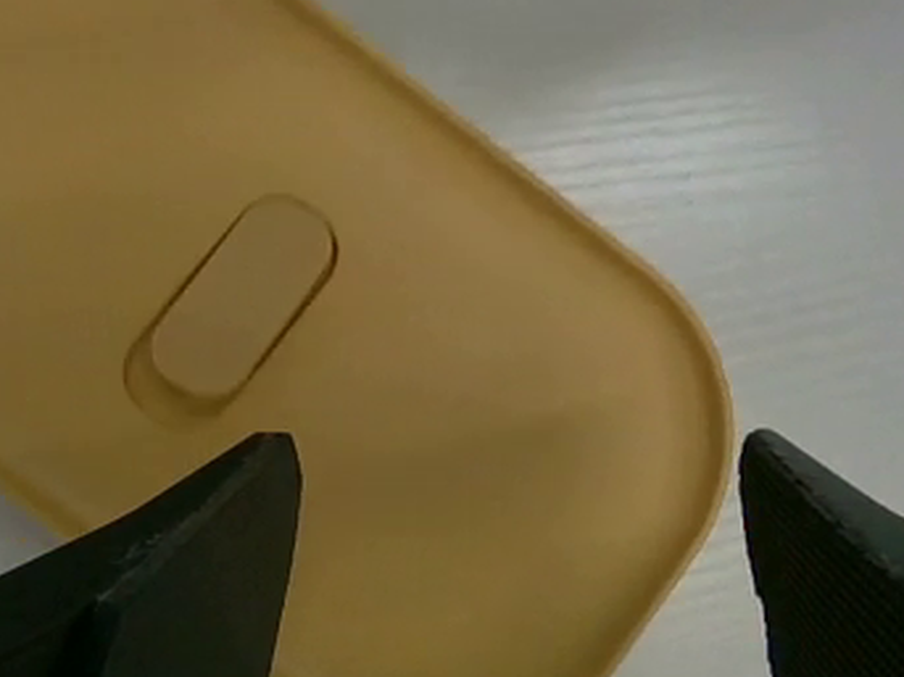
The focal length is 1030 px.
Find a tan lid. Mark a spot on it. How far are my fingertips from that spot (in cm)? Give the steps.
Where the fingertips would meet: at (510, 461), depth: about 14.9 cm
Tan lid: at (59, 169), depth: about 18.3 cm
Ahead = object depth - fingertip depth = 18.3 - 14.9 = 3.4 cm
Right of the fingertips: about -8.0 cm
Down from the fingertips: about -4.7 cm
Total distance = sqrt(ahead^2 + right^2 + down^2) = sqrt(3.4^2 + (-8.0)^2 + (-4.7)^2) = 9.9 cm
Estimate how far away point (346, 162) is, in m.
0.19
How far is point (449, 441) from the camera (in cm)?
18.7
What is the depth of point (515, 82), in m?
0.25
